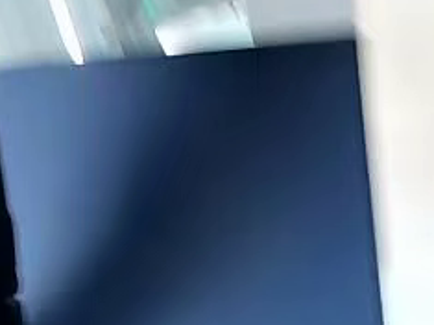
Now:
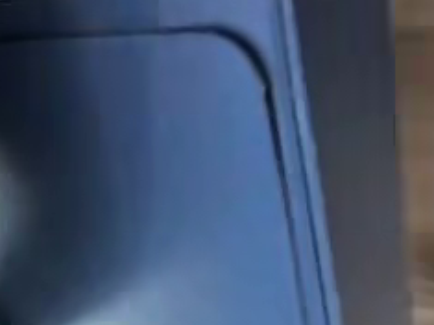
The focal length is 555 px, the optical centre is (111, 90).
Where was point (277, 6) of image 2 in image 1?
moved
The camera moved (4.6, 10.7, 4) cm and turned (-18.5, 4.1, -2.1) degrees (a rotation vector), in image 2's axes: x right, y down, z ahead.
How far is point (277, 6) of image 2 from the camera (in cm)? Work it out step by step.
Match in image 1: it moved, so can't triangulate
Depth by eye ≈ 4.8 cm
